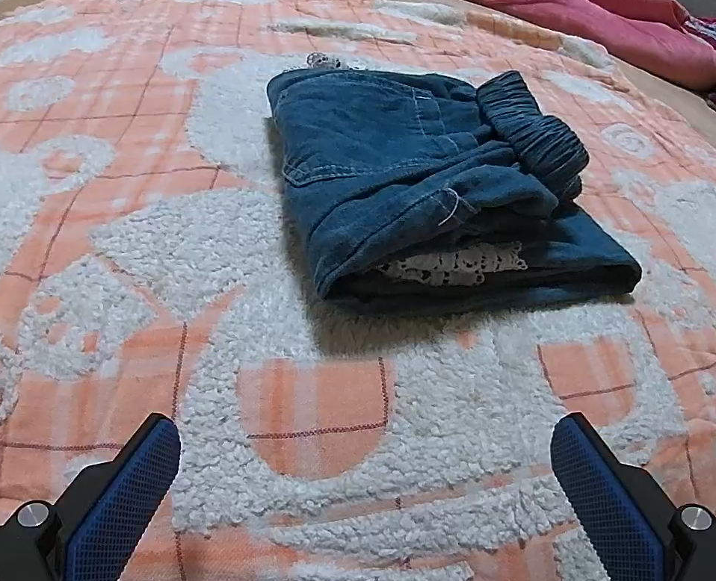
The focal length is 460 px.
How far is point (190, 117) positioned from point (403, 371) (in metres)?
0.23

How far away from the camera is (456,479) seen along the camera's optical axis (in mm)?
150

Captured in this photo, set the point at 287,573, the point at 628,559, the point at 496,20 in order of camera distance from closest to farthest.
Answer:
the point at 628,559, the point at 287,573, the point at 496,20

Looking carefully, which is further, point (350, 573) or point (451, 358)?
point (451, 358)

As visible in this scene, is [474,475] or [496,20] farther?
[496,20]

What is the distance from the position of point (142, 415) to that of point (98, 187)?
141mm

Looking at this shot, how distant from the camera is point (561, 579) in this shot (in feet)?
0.44

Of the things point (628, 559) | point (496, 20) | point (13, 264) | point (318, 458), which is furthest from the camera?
point (496, 20)

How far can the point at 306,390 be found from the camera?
163 mm

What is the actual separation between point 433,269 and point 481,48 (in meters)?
0.46

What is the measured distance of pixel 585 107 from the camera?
45.3cm

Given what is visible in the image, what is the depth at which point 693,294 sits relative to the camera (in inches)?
9.62

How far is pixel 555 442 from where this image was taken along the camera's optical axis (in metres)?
0.11

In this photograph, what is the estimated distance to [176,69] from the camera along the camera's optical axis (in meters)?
0.34

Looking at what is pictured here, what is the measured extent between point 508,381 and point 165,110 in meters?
0.28

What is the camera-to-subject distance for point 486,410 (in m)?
0.17

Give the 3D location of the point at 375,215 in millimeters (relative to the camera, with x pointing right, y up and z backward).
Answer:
(6, 27, -166)

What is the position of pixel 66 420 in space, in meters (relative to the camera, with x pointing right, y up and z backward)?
(-0.105, -0.046, -0.136)

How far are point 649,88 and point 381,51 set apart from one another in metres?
0.59

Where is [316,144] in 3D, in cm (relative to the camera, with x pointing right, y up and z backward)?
(-2.0, 6.9, -20.9)

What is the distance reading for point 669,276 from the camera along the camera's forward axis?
0.25 m

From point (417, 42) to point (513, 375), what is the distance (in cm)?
43.9

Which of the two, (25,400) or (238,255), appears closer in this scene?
(25,400)
